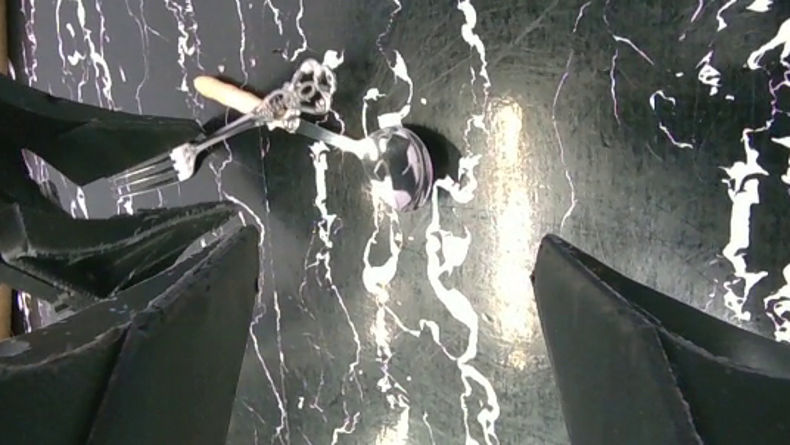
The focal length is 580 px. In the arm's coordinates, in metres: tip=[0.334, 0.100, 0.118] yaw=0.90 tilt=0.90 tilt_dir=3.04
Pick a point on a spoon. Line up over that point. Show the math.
Spoon: pixel (398, 167)
Spot straight below the gripper: (539, 183)
Gap right in the image: about -0.059 m
Gap up in the image: about 0.005 m
Image right, in the arm's axes = (cos(yaw), sin(yaw)) = (cos(0.90), sin(0.90)) = (0.622, 0.783)
Image up, in the arm's axes = (-sin(yaw), cos(yaw)) = (-0.783, 0.622)
Move = gap right * image right + gap up * image up = -0.059 * (0.622, 0.783) + 0.005 * (-0.783, 0.622) = (-0.041, -0.043) m
Target = tip + move = (0.334, 0.100) + (-0.041, -0.043) = (0.293, 0.057) m
Distance to move = sqrt((-0.041)^2 + (-0.043)^2) = 0.059 m
Lined up before the move (within 0.02 m)? 0.059 >= 0.02, so no
